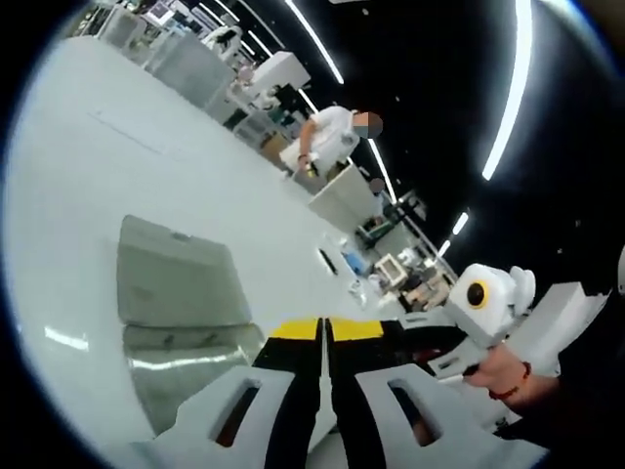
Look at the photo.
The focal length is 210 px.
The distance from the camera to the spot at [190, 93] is 29.7 in.
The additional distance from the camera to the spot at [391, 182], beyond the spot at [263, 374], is 205.6 in.
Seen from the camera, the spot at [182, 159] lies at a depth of 15.5 in.
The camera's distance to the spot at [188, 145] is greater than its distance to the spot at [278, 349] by 15.5 in.
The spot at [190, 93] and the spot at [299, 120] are 149.7 in apart.
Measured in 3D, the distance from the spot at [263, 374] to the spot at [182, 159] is 19.9 in.
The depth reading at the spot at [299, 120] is 164.1 in.
